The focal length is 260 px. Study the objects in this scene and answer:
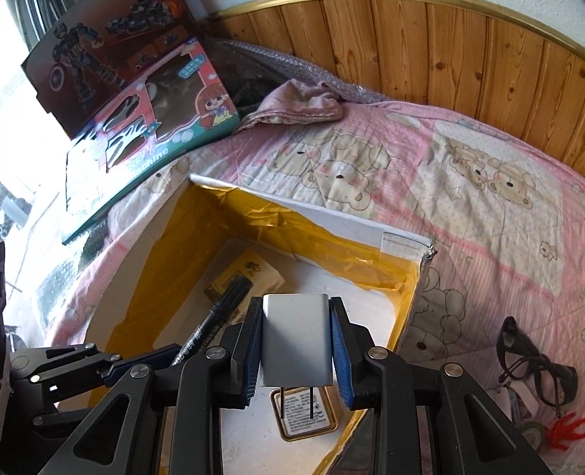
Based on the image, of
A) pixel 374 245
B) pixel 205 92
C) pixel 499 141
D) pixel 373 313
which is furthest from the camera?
pixel 205 92

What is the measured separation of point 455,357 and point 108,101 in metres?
0.809

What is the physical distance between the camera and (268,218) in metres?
0.223

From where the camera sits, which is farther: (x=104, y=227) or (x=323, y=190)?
(x=104, y=227)

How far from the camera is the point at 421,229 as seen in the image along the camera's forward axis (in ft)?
0.890

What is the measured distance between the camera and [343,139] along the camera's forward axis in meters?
0.383

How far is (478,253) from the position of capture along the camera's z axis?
0.234 metres

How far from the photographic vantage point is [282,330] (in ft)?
0.338

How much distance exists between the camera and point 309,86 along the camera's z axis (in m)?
0.441

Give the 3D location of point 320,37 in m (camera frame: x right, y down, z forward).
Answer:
(0.052, -0.376, 0.368)

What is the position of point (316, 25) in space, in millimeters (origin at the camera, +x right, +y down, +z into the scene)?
(44, -389, 348)

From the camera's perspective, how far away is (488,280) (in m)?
0.214

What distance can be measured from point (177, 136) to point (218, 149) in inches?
3.24

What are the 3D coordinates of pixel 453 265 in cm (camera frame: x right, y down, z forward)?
(17.7, 3.0, 24.0)

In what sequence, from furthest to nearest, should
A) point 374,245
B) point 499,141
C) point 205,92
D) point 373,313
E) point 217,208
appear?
point 205,92, point 499,141, point 217,208, point 373,313, point 374,245

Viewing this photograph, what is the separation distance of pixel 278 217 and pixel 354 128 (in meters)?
0.268

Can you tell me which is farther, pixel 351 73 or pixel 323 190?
pixel 351 73

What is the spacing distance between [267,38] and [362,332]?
58.3 centimetres

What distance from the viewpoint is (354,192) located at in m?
0.322

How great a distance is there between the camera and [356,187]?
326 millimetres

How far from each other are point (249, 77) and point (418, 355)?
0.584 meters

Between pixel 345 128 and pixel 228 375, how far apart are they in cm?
41.0
